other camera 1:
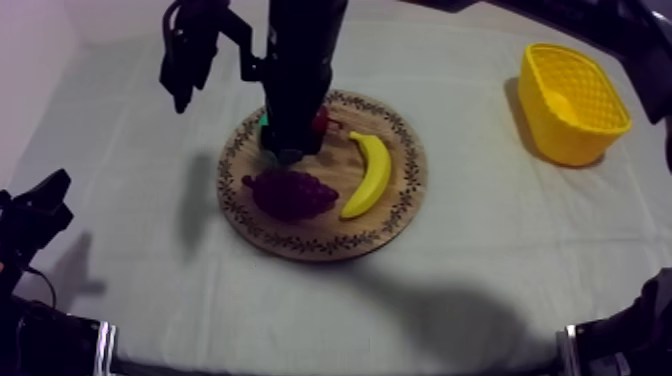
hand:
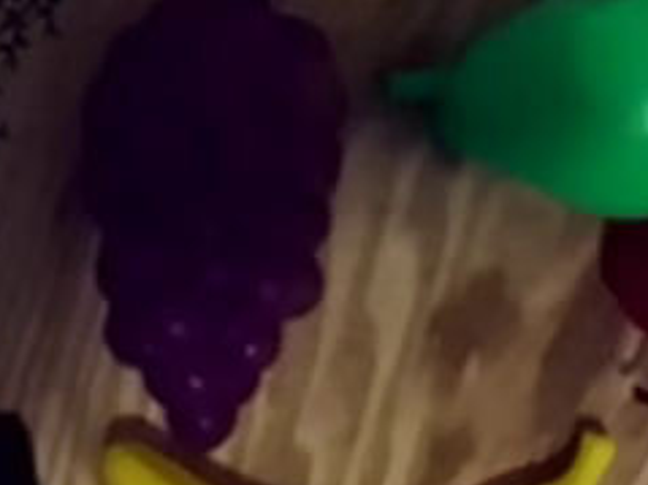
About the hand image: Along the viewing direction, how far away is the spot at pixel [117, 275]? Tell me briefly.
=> Approximately 24.7 cm.
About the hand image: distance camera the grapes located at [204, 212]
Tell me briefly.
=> Around 23.6 cm.
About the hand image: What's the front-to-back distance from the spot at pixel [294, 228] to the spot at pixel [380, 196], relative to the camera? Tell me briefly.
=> Close to 3.7 cm.
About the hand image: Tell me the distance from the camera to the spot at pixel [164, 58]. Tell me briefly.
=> Somewhere near 23.2 cm.
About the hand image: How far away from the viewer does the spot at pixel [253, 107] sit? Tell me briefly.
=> Estimated at 23.4 cm.
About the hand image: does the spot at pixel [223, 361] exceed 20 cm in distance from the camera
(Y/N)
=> Y
